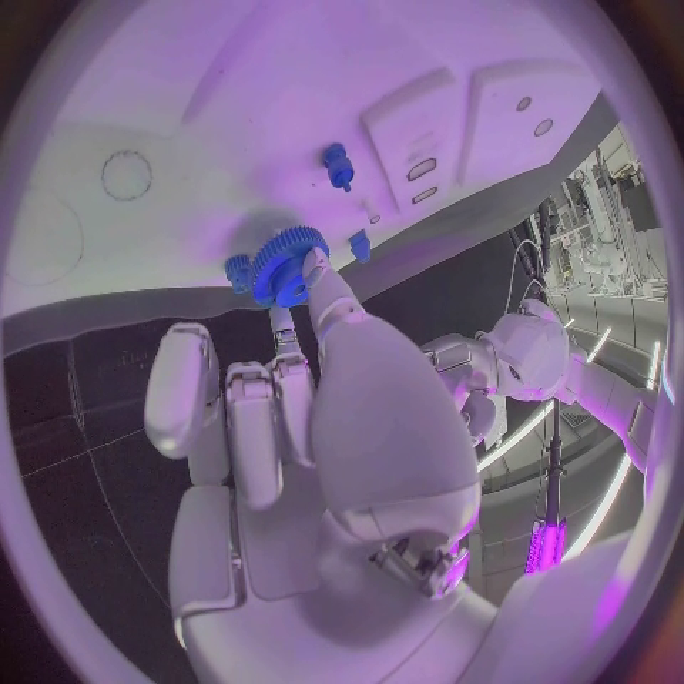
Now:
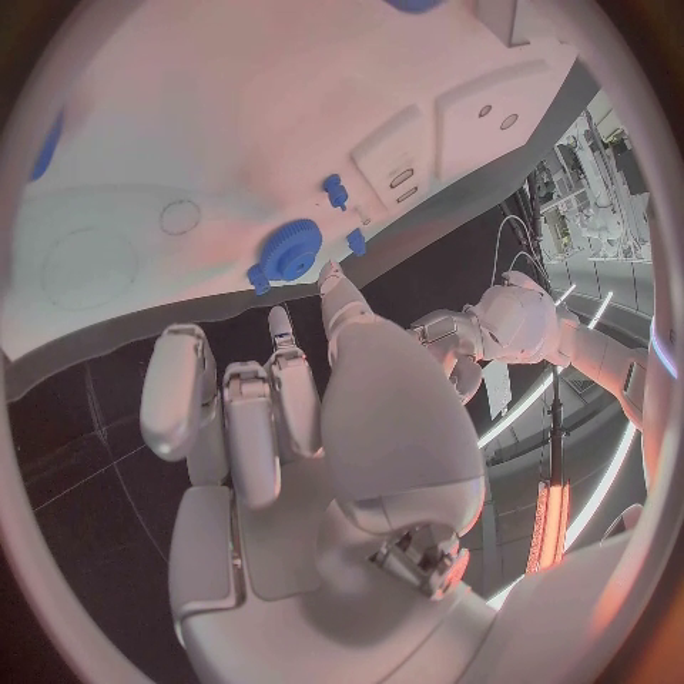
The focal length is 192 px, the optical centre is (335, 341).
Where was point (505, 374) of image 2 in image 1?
[502, 405]
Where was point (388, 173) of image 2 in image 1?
[407, 156]
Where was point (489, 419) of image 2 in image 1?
[483, 450]
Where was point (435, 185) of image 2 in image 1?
[455, 192]
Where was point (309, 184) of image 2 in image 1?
[307, 153]
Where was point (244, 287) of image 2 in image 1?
[221, 282]
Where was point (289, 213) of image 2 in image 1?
[277, 190]
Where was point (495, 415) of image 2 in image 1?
[489, 446]
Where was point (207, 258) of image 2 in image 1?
[170, 239]
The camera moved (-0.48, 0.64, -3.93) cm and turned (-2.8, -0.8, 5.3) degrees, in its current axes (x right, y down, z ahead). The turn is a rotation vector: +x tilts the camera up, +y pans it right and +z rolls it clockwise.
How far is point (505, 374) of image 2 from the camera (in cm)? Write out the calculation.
Match in image 1: (502, 405)
Lens distortion: too large to triangulate
Estimated depth ≈ 92.8 cm
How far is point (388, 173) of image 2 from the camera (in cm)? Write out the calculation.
Match in image 1: (407, 156)
Lens distortion: too large to triangulate
Estimated depth ≈ 13.0 cm
